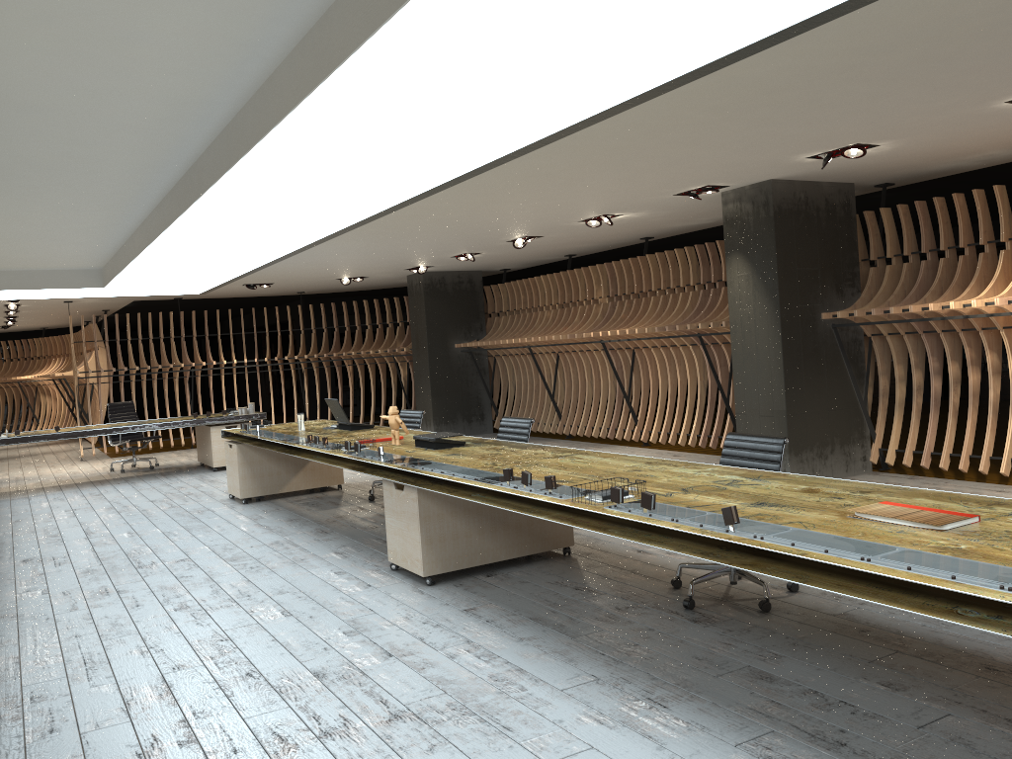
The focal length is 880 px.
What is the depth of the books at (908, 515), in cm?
303.9
